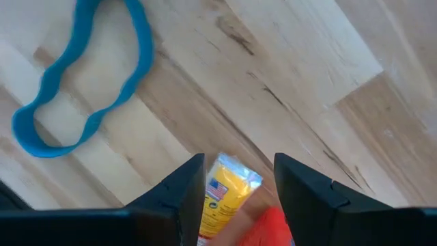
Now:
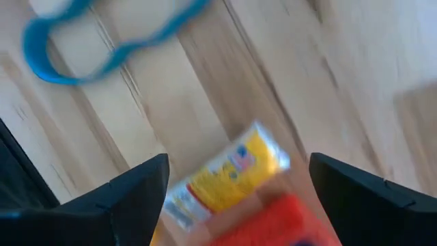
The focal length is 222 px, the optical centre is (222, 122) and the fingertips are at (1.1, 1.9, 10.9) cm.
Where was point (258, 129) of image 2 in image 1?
[225, 160]
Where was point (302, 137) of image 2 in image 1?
[268, 155]
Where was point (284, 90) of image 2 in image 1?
[240, 121]
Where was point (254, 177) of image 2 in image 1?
[232, 201]
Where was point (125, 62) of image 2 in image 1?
[102, 125]
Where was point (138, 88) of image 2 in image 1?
[119, 144]
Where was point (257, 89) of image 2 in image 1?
[217, 125]
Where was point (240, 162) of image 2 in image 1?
[216, 193]
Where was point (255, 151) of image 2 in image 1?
[225, 181]
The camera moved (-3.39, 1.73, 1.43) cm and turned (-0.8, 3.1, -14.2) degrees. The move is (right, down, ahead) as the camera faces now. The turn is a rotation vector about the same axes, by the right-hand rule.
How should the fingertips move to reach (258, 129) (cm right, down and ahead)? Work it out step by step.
Same point in image 1: (225, 160)
Lens distortion: small
With the camera's turn undone = (225, 160) rotated by (0.8, -3.1, 14.2) degrees = (204, 155)
Parallax in x = 204 − 258 = -54 px
Pixels from centre = 204 − 222 = -18 px
Depth = (focal length × move right − pixels from centre × move ahead) / parallax = (222 × (-3.39) − (-18) × 1.43) / (-54) = (-752.58 − (-25.74)) / (-54) = -726.84 / (-54) = 13.5 cm
Right of the camera = (x − centre x) × depth / focal length = (258 − 222) × 13.5 / 222 = 2.2 cm
Down from the camera = (y − centre y) × depth / focal length = (129 − 122) × 13.5 / 222 = 0.4 cm
Offset = (right, down, depth) − fingertips = (2.2, 0.4, 13.5) − (1.1, 1.9, 10.9) = (1.1, -1.5, 2.6) cm
Between the fingers? no
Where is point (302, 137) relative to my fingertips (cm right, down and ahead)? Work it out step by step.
Same point in image 1: (268, 155)
Lens distortion: small
With the camera's turn undone = (268, 155) rotated by (0.8, -3.1, 14.2) degrees = (247, 160)
Parallax in x = 247 − 302 = -55 px
Pixels from centre = 247 − 222 = 25 px
Depth = (focal length × move right − pixels from centre × move ahead) / parallax = (222 × (-3.39) − 25 × 1.43) / (-55) = (-752.58 − 35.75) / (-55) = -788.33 / (-55) = 14.3 cm
Right of the camera = (x − centre x) × depth / focal length = (302 − 222) × 14.3 / 222 = 5.2 cm
Down from the camera = (y − centre y) × depth / focal length = (137 − 122) × 14.3 / 222 = 1.0 cm
Offset = (right, down, depth) − fingertips = (5.2, 1.0, 14.3) − (1.1, 1.9, 10.9) = (4.1, -0.9, 3.4) cm
Between the fingers? no
